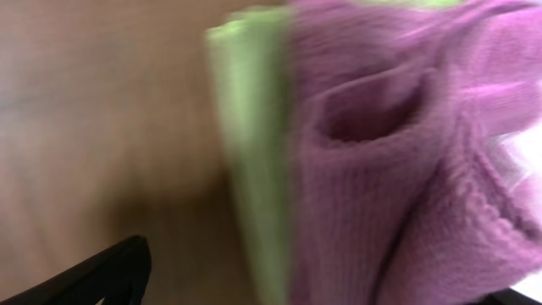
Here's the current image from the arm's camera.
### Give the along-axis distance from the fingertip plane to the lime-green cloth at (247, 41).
5.0cm.

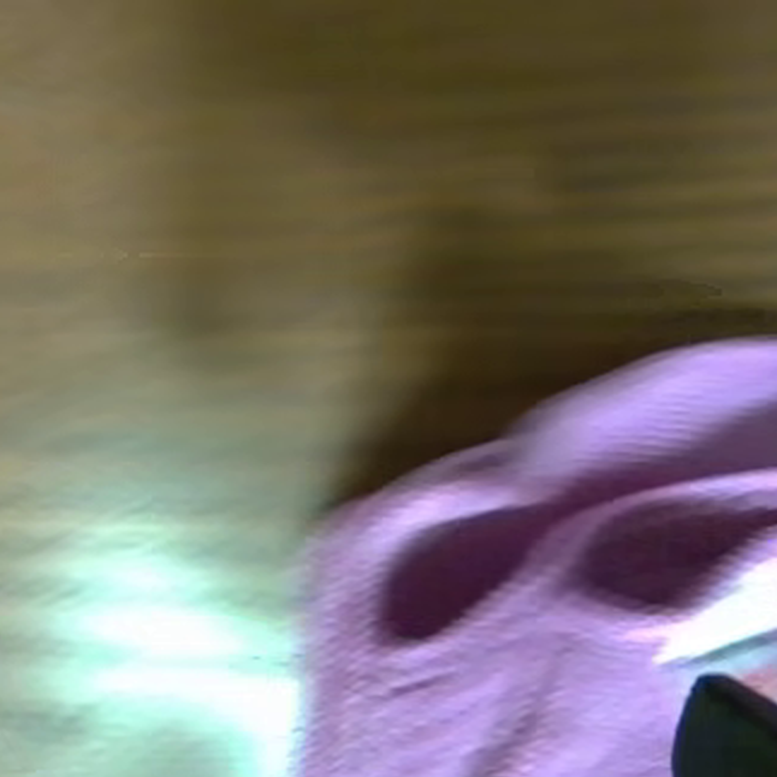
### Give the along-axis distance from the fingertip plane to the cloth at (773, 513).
5.4cm.

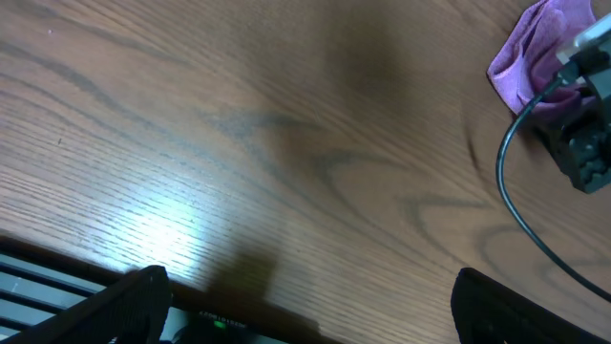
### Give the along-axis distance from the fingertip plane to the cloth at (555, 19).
32.8cm.

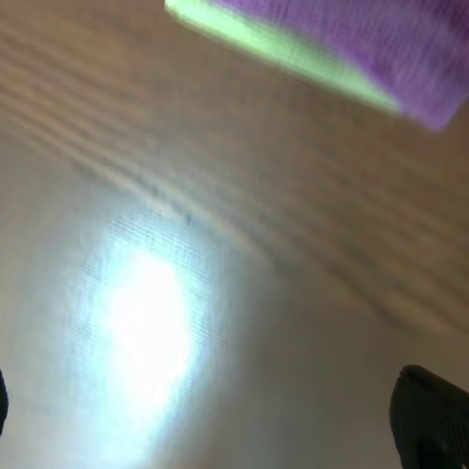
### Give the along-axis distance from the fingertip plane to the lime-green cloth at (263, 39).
17.8cm.

